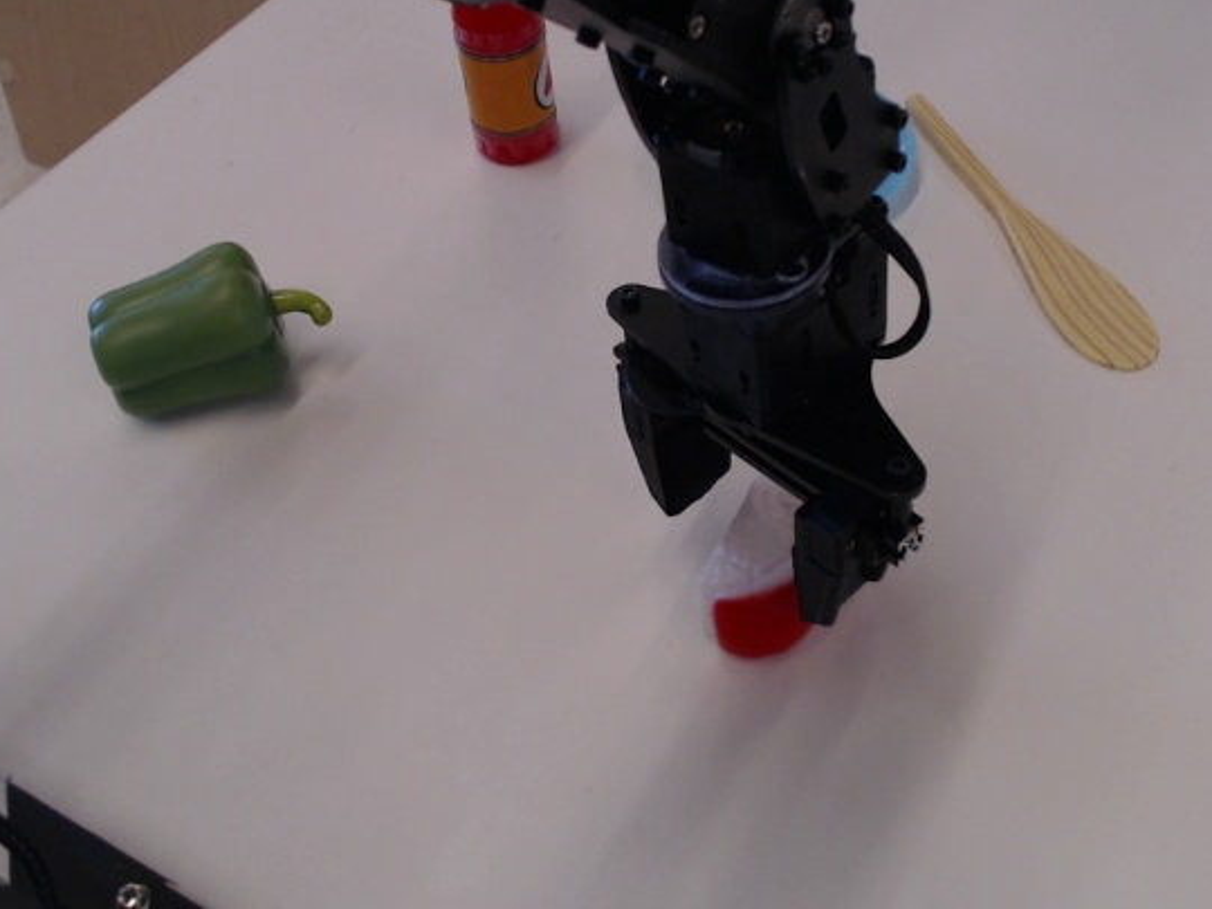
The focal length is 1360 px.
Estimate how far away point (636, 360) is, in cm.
37.0
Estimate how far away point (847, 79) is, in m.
0.269
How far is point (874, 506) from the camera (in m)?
0.328
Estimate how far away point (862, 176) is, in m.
0.293
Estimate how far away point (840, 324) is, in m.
0.327
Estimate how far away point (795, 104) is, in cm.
25.5
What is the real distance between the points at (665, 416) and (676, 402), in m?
0.006
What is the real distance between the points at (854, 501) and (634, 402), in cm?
7.1
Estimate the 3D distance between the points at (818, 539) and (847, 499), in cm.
1.3
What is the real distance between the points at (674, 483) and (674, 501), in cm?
0.7
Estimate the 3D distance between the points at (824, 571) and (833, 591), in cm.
0.9
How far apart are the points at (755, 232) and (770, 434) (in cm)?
6.2
